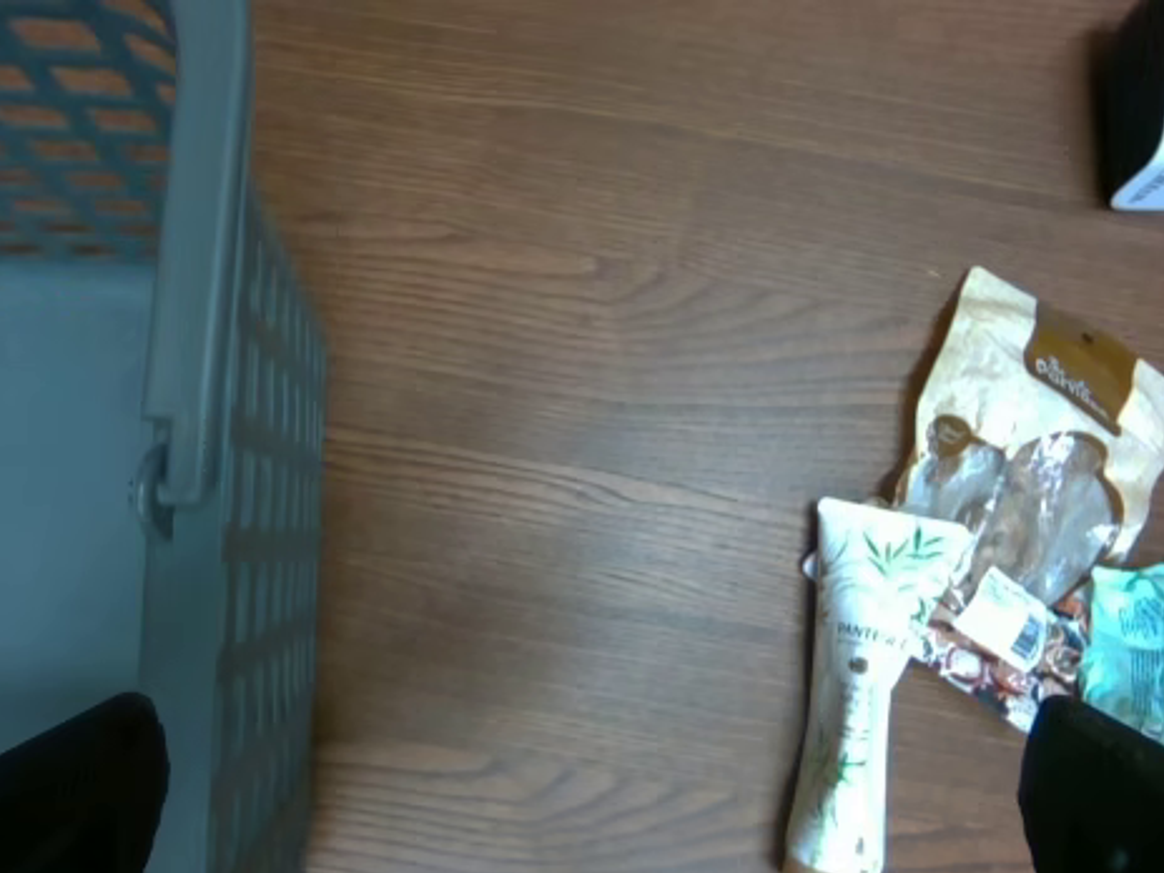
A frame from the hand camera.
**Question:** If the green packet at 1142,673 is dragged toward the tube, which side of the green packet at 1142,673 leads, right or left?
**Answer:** left

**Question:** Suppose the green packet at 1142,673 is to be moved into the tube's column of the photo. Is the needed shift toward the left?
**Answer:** yes

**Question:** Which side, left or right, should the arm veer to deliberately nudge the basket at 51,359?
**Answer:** left

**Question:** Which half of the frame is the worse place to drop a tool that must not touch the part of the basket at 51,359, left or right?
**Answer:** left

